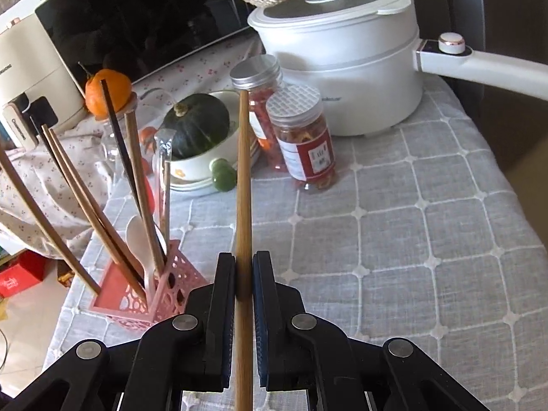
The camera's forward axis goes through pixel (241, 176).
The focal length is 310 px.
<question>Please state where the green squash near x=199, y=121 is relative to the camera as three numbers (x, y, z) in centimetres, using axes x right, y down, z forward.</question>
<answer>(-5.7, -7.1, 39.1)</answer>
